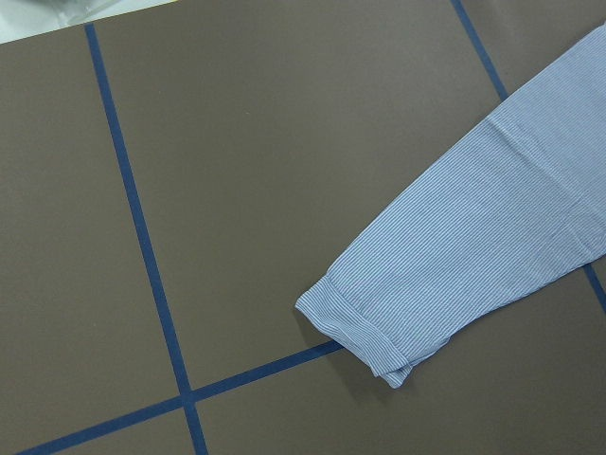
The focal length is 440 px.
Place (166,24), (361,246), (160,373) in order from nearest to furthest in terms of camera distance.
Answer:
1. (160,373)
2. (361,246)
3. (166,24)

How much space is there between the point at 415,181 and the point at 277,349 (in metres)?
0.211

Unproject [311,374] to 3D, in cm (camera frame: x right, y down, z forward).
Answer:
(0.8, 12.8, 39.0)

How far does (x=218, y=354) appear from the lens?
1.277ft

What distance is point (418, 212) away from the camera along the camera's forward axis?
432 mm

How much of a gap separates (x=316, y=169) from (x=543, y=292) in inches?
9.79

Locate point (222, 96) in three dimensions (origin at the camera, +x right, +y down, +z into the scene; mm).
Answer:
(-83, -137, 452)

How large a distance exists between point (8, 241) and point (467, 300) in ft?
1.400

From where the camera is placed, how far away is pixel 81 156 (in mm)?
426

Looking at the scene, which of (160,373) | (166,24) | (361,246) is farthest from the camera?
(166,24)

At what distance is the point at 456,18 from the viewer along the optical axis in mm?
497

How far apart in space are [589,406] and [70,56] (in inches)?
23.89

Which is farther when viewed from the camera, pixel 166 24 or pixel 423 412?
pixel 166 24

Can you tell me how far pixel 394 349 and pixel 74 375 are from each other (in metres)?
0.276

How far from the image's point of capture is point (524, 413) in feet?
1.290

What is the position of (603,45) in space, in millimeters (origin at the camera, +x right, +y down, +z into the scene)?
(341, -209, 497)

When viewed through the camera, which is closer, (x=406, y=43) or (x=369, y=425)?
(x=369, y=425)

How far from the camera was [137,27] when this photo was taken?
46.6 cm

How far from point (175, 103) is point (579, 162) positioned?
42.2 centimetres

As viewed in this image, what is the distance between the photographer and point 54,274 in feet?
1.301

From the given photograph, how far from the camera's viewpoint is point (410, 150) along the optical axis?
0.452 m

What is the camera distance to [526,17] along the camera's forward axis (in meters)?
0.503

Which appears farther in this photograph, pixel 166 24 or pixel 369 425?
pixel 166 24
